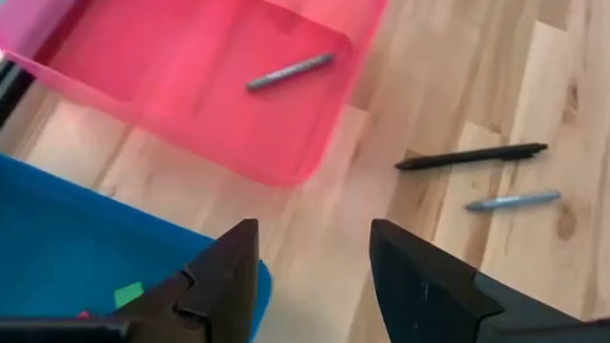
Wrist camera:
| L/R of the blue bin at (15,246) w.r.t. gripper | left |
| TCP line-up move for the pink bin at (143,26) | 14.0cm to the left / 5.5cm up |
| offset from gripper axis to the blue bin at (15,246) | 21.1cm to the left / 9.8cm down |
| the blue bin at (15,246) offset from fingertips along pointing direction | 16.0cm |
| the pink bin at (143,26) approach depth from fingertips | 28.9cm |
